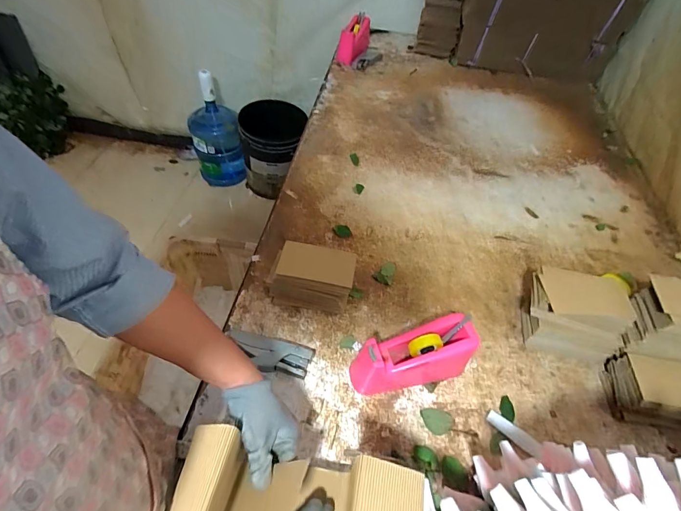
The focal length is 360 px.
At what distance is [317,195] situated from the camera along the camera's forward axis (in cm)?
89.4

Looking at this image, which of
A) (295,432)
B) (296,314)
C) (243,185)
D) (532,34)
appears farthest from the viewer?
(243,185)

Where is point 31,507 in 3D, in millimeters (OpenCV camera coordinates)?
(-175, 143, 208)

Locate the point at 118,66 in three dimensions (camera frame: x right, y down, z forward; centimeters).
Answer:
(-105.6, -90.1, 175.5)

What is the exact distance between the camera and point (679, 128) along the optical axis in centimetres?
105.2

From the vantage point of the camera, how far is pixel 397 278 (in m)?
0.759

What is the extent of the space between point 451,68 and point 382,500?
1372 mm

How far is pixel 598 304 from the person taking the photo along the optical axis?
0.595 m

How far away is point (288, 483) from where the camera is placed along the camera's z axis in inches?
17.22

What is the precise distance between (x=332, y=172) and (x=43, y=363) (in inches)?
30.93

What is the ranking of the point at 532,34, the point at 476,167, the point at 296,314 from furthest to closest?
1. the point at 532,34
2. the point at 476,167
3. the point at 296,314

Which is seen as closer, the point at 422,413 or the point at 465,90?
the point at 422,413

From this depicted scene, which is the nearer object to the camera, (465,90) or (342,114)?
(342,114)

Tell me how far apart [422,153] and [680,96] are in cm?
79.1

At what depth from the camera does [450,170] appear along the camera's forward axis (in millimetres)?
1011

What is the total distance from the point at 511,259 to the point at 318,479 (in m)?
0.602

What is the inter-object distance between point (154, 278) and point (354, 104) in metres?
0.884

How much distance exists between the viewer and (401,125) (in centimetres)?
109.8

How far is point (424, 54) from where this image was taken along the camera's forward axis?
4.425ft

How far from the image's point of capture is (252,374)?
462 mm

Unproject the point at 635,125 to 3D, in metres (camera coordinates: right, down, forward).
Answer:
(0.937, -0.414, 1.148)

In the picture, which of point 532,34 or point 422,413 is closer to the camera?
point 422,413

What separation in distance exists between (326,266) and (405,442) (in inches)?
12.28
